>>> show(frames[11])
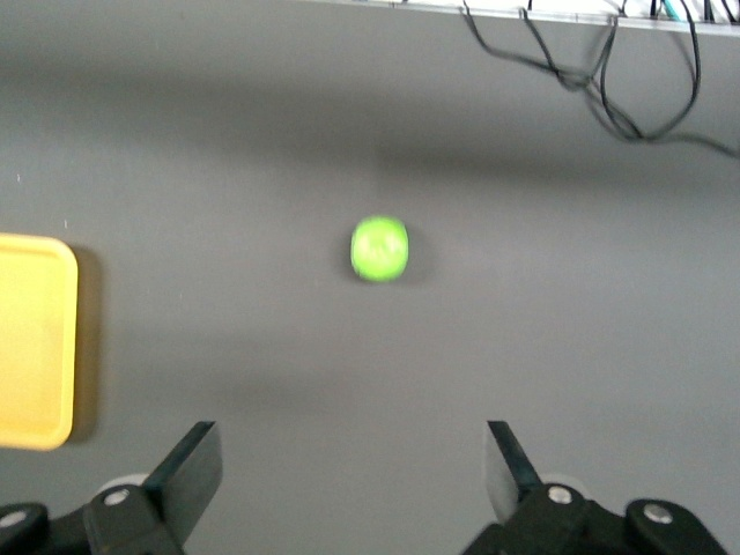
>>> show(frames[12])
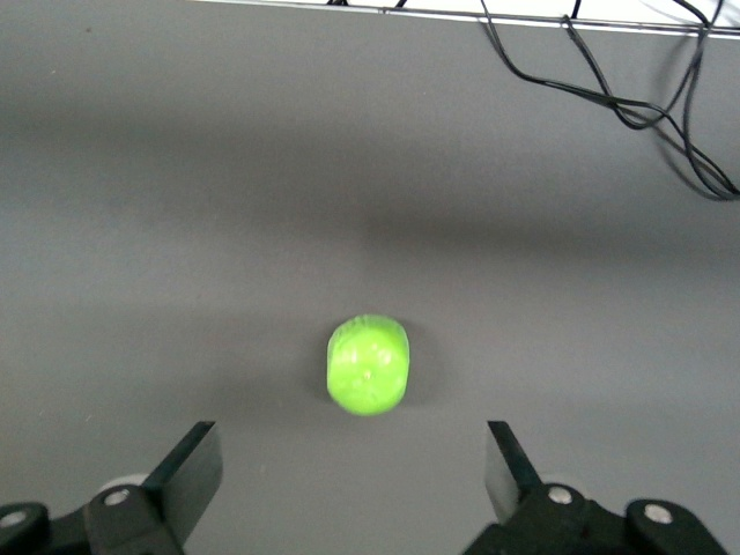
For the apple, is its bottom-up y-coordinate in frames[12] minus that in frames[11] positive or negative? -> negative
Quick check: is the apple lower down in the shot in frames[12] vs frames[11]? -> yes
